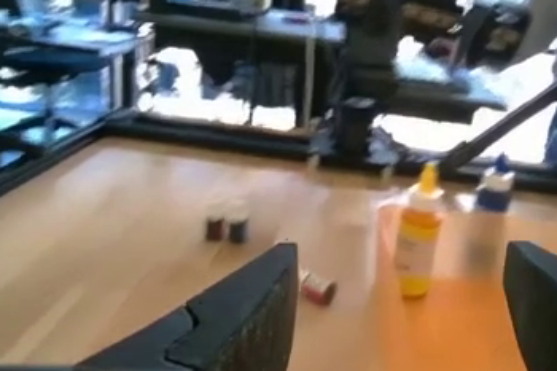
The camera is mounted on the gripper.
Drag the yellow bottle seen at (422, 212) horizontally toward the nearest side edge of the frame. Which of its sides is at the back, right or left?
Answer: left
To centre the yellow bottle seen at (422, 212) by trimming the frame, which side should I trim, right or left?
Answer: left
